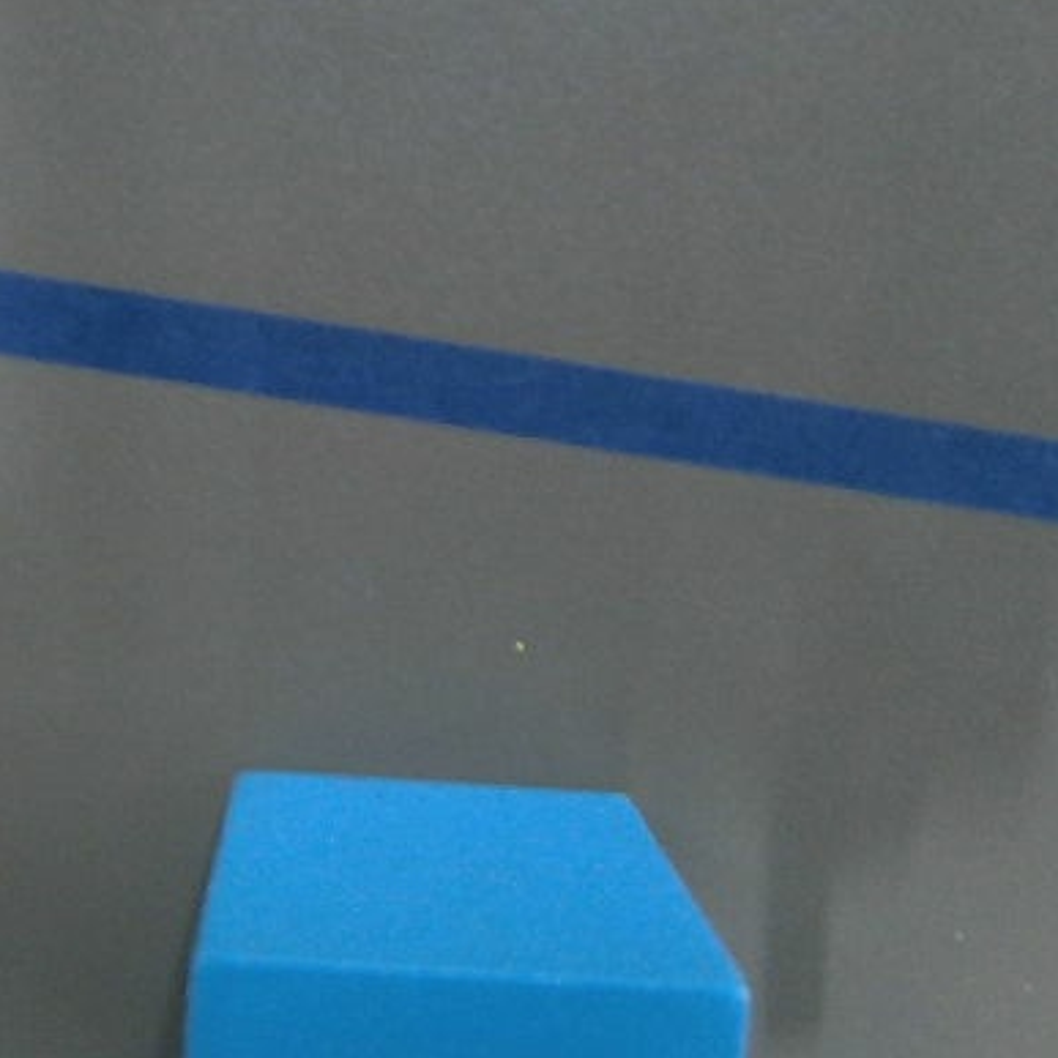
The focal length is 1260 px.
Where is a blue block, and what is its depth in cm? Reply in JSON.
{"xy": [436, 963], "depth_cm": 10.9}
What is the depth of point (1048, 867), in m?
0.17
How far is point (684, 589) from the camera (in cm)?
16.0
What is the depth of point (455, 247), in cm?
15.4
